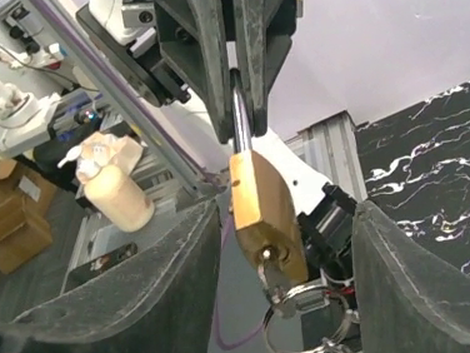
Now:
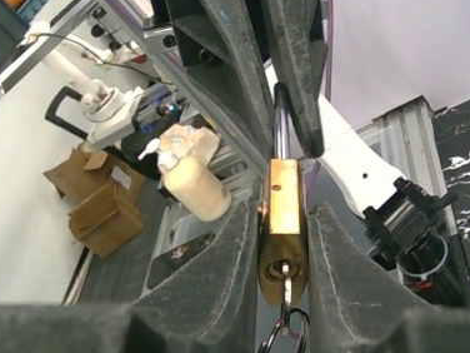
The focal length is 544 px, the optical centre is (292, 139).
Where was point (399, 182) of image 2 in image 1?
[327, 187]
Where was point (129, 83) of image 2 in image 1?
[43, 90]
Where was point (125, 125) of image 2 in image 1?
[40, 133]
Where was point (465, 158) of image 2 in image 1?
[386, 170]
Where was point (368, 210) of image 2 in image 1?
[300, 216]
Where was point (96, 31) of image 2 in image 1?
[15, 33]
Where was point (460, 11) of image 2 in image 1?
[383, 32]
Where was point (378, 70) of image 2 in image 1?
[304, 84]
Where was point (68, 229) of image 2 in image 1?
out of view
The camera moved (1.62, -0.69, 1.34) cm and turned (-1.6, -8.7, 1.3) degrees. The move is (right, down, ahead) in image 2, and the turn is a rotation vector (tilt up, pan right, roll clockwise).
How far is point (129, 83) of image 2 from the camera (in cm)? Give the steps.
In image 1: (43, 90)
Lens distortion: small
With the camera's turn undone = (43, 90) rotated by (1.6, 8.7, -1.3) degrees = (135, 82)
Parallax in x = 135 - 129 = 6 px, too small to triangulate
Estimated depth ≈ 159.3 cm
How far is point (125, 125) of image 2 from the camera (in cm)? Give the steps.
In image 1: (40, 133)
Lens distortion: small
With the camera's turn undone = (40, 133) rotated by (1.6, 8.7, -1.3) degrees = (134, 123)
Parallax in x = 134 - 125 = 9 px, too small to triangulate
Estimated depth ≈ 143.5 cm
